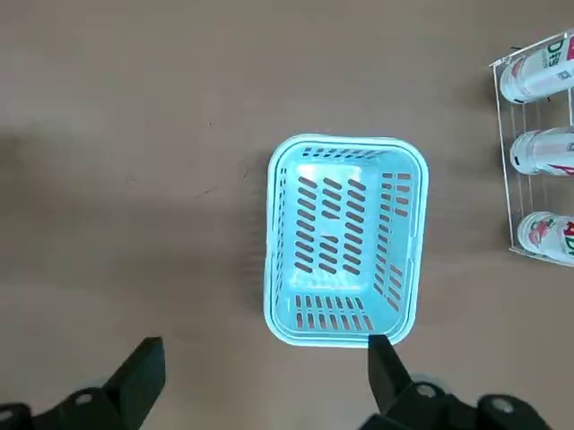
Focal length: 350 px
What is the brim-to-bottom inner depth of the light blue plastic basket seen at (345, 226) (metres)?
0.15
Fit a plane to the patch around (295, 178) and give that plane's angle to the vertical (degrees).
79
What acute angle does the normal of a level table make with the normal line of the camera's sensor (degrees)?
6
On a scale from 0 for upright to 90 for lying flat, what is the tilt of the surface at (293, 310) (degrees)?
7
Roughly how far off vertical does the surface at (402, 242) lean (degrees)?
4
